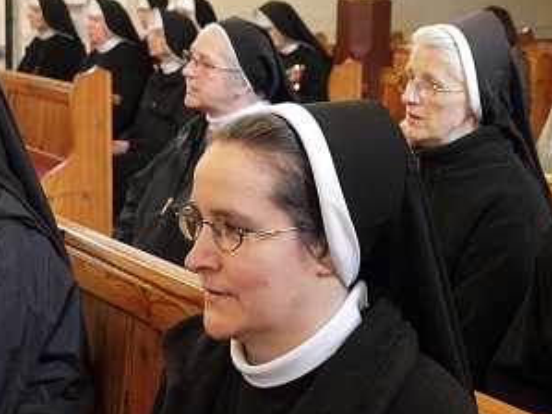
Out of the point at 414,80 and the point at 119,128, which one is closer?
the point at 414,80

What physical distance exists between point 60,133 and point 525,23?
988cm

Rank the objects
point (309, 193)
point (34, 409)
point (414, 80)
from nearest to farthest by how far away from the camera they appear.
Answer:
point (309, 193) → point (34, 409) → point (414, 80)

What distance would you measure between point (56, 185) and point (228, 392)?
4632 mm

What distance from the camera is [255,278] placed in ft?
5.45

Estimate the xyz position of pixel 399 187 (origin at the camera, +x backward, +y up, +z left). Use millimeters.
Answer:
(-1664, 28, -180)

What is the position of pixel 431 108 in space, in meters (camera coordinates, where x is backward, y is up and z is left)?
(-3.26, 0.28, -0.44)

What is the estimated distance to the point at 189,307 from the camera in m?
2.66

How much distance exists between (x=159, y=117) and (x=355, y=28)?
2624 millimetres

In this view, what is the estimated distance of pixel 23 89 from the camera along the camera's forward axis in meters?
7.11

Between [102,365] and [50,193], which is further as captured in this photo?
[50,193]

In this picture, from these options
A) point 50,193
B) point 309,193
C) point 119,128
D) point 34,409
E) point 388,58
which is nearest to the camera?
point 309,193

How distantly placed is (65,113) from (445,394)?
529cm

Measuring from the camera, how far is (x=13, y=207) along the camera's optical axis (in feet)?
8.98

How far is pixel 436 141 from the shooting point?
3272mm

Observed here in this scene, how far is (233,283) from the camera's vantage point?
65.9 inches

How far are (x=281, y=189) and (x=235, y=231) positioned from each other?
10 cm

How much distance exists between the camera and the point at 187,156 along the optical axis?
4284 mm

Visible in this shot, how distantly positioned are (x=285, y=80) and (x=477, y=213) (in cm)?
149

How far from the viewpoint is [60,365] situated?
2748mm

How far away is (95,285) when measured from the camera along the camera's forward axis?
313cm

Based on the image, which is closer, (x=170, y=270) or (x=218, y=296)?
(x=218, y=296)

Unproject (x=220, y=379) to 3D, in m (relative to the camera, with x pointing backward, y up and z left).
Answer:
(-1.84, -0.27, 0.09)
